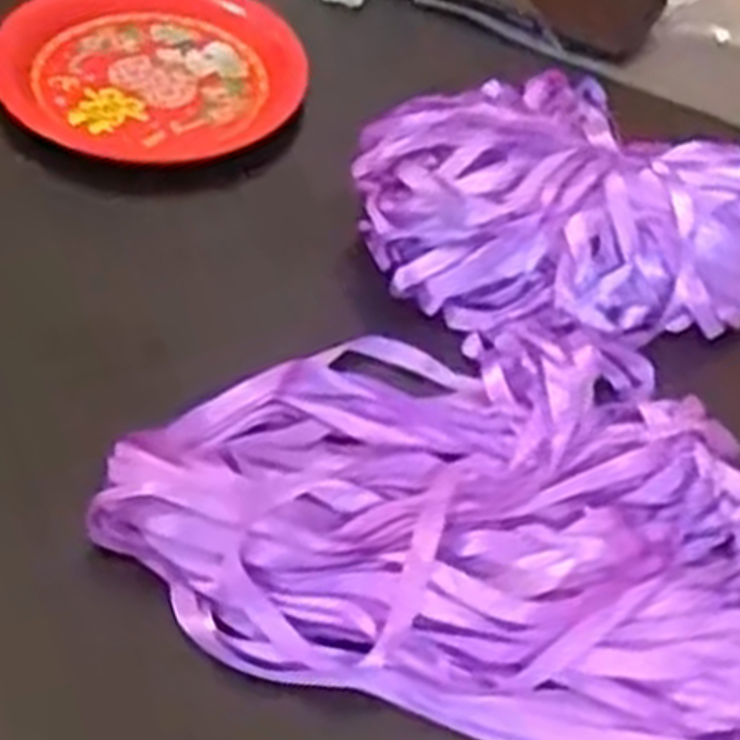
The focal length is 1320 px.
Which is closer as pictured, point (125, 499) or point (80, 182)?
point (125, 499)

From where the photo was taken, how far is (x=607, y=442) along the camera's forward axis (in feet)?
1.832

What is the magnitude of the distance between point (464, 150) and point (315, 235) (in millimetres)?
97

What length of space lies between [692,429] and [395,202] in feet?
0.554

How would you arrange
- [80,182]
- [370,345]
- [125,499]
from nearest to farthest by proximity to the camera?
[125,499] < [370,345] < [80,182]

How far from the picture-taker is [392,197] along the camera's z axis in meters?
0.625

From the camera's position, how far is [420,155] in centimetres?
62.9

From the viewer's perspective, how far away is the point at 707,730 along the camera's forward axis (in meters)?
0.481

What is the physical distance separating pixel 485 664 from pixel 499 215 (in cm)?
21.8

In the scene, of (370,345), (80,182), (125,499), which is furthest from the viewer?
(80,182)

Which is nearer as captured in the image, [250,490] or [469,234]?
[250,490]

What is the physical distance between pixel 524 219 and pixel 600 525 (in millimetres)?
155

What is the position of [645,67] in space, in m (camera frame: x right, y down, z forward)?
(0.163, -0.180, 0.809)

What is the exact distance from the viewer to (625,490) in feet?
1.794

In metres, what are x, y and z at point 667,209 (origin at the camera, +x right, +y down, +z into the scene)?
(0.137, -0.075, 0.632)

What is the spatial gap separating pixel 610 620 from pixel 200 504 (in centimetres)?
15.7

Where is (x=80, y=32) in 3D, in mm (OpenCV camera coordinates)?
(-165, -193, 741)

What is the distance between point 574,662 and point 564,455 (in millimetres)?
94

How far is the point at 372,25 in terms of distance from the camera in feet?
2.639

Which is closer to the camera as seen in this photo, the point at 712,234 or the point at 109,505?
the point at 109,505

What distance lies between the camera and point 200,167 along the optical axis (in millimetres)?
687

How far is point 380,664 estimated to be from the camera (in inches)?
18.80

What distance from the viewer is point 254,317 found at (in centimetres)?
69.2
